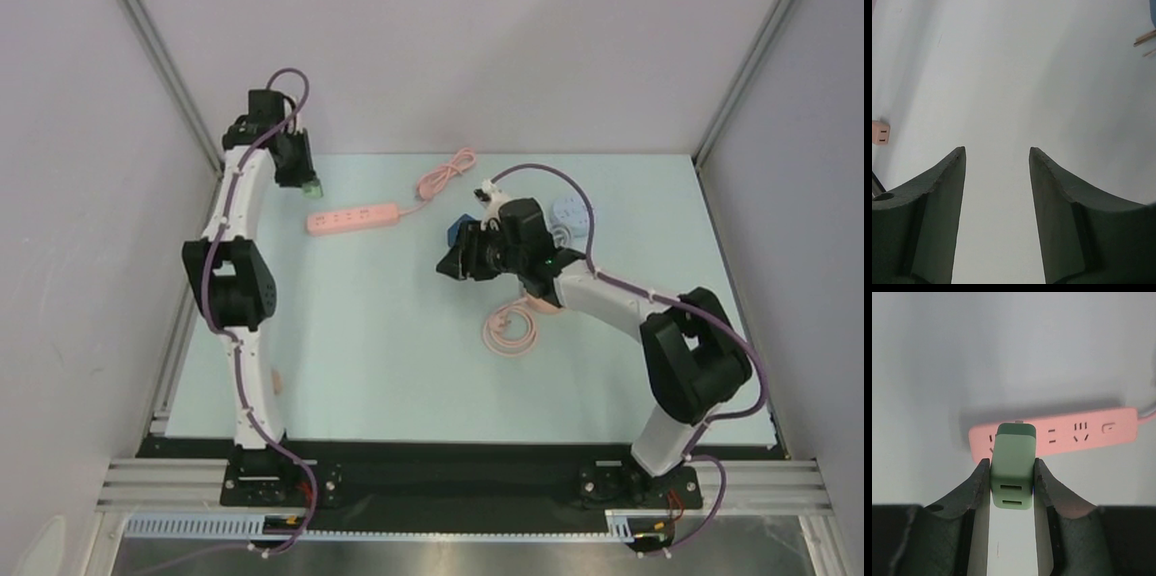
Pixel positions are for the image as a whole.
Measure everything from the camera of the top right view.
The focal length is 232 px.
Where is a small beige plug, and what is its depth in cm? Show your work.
Location: (877, 132)
Edge pixels: (876, 144), (879, 120)
Apparent span = sqrt((879 - 876)**2 + (144 - 120)**2) = 24 px
Physical span ~ 4.8 cm
Distance from the camera = focal length * physical span / apparent span = 232 * 4.8 / 24 = 46.4 cm
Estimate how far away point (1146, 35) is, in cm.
20.3
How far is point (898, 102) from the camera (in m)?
0.45
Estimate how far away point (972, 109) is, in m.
0.33
